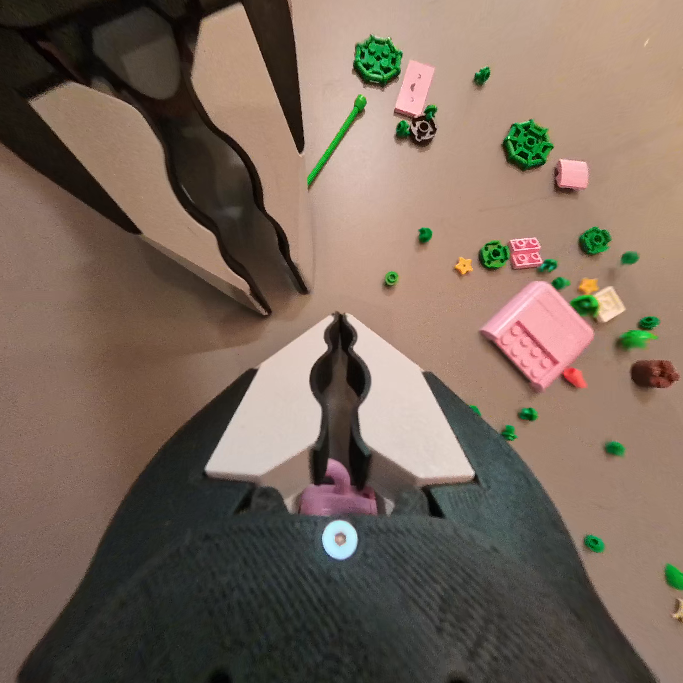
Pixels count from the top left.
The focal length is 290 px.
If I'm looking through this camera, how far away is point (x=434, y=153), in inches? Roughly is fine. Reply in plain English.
The camera sees point (x=434, y=153) at a depth of 7 in.

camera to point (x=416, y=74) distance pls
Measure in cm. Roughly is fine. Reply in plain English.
The distance between the lens and point (x=416, y=74) is 17 cm.

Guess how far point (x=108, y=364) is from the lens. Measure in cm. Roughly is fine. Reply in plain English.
The camera is separated from point (x=108, y=364) by 15 cm.

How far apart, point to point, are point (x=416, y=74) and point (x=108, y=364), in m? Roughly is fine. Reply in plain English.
The Euclidean distance from point (x=416, y=74) to point (x=108, y=364) measures 0.24 m.

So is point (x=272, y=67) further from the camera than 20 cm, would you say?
No.

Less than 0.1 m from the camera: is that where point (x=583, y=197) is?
No.

